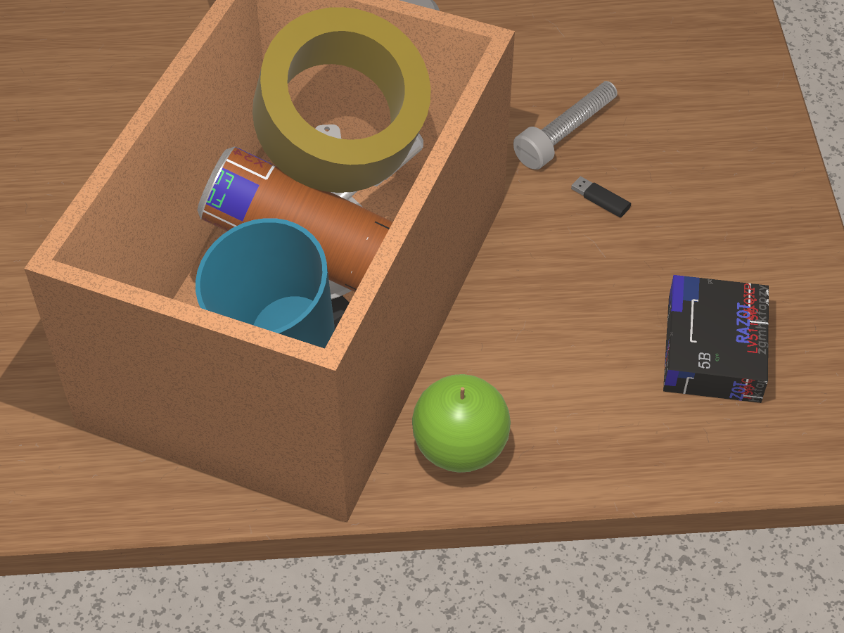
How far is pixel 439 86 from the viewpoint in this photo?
42.25 inches

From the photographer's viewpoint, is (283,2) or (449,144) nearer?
(449,144)

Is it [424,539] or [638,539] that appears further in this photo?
[638,539]

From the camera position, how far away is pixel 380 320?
91.3 cm

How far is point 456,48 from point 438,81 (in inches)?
1.46

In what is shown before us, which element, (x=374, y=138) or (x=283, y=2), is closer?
(x=374, y=138)

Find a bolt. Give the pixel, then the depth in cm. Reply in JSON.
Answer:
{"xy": [544, 141], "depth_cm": 115.7}

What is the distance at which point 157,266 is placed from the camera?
1.052 metres

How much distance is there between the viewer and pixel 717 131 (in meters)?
1.202

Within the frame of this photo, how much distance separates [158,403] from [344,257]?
5.95 inches

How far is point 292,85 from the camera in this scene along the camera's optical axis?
44.55 inches

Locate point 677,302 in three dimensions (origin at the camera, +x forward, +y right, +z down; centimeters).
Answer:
(106.4, 17.8, -1.0)

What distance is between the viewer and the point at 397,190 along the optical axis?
1160 millimetres

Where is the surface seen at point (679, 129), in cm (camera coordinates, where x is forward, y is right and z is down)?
(120.3, 20.3, -14.7)

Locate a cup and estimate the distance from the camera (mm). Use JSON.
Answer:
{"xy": [269, 280], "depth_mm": 994}

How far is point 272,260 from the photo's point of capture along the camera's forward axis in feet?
3.211

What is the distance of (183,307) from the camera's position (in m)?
0.881

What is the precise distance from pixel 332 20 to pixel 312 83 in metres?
0.140

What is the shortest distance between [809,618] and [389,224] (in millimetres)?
1017
